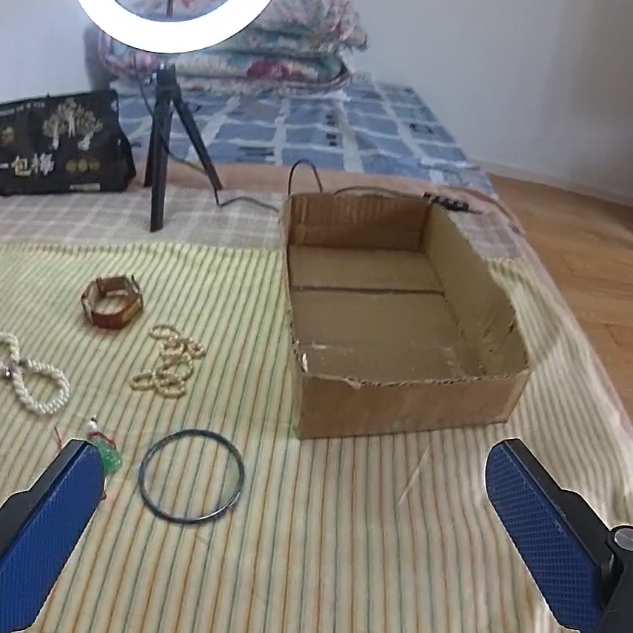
I'd like to know the width of the cardboard box.
Around 18.7 cm.

how far away is the cardboard box from the camera in this shot
Around 27.2 cm.

The cardboard box at column 400, row 403 and the watch at column 114, row 303: distance?
Around 27.6 cm.

